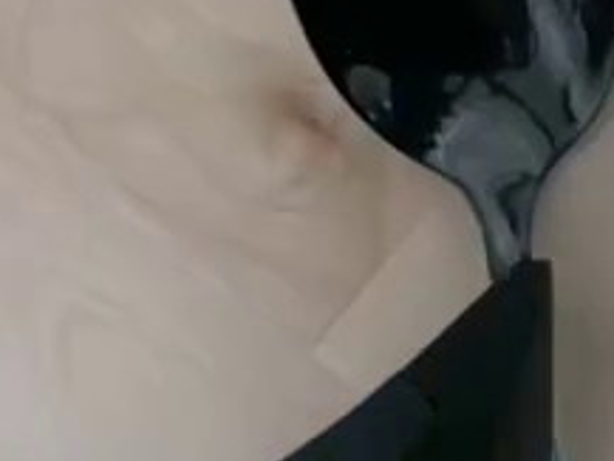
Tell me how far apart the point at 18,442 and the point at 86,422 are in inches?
0.47

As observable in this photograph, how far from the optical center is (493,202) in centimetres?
11.1

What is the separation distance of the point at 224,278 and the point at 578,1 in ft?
0.212

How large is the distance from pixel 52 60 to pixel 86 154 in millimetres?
14

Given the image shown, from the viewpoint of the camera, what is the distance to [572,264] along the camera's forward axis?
0.117 meters

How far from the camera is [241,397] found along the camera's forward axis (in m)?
0.139

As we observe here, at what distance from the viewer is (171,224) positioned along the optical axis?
13.8 centimetres

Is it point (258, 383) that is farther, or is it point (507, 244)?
point (258, 383)

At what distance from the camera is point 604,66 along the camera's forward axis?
0.102 m

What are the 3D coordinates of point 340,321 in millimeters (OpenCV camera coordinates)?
(5, 12, 131)

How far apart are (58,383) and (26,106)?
0.041 meters

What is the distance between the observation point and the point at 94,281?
0.475ft

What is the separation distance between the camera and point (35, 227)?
0.482ft

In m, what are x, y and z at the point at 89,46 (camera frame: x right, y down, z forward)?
(-0.030, -0.026, 0.138)

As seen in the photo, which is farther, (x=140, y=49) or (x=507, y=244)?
(x=140, y=49)

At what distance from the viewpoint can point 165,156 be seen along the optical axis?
0.137 meters

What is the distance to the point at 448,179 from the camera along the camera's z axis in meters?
0.121

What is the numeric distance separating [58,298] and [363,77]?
63mm

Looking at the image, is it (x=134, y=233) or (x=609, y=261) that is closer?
(x=609, y=261)

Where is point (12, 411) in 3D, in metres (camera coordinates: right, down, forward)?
(-0.042, 0.026, 0.154)
